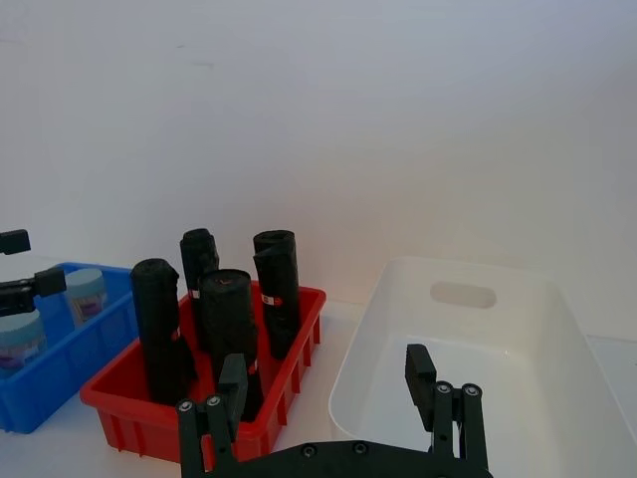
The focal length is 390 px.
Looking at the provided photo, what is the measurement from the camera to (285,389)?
0.39 metres

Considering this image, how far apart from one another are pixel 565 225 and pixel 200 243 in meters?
0.45

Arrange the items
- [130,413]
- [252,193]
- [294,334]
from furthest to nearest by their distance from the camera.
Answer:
1. [252,193]
2. [294,334]
3. [130,413]

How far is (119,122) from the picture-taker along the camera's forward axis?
61.8cm

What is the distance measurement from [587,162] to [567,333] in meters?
0.21

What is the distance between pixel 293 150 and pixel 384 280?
0.23 metres

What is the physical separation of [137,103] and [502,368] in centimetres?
62.9

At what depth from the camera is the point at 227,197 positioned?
2.017 ft

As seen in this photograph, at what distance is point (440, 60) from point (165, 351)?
1.467 feet

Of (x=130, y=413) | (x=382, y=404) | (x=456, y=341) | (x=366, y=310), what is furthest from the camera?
(x=456, y=341)

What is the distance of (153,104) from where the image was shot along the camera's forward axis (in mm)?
590

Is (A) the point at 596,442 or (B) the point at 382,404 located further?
(B) the point at 382,404

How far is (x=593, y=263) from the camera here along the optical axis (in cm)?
49.9

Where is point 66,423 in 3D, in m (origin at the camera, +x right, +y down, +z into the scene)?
(-0.260, 0.191, 0.403)

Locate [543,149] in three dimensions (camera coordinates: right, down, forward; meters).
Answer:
(0.273, -0.108, 0.467)

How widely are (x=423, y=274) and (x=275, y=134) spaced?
28.0 cm

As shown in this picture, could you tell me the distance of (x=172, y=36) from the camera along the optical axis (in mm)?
545

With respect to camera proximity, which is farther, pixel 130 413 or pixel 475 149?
pixel 475 149

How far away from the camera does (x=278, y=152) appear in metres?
0.56

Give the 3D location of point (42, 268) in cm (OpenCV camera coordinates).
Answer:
(-52.2, 5.5, 73.9)

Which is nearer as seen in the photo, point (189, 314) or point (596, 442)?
point (596, 442)

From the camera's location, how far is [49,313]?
57.1 cm

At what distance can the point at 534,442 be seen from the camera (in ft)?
1.22
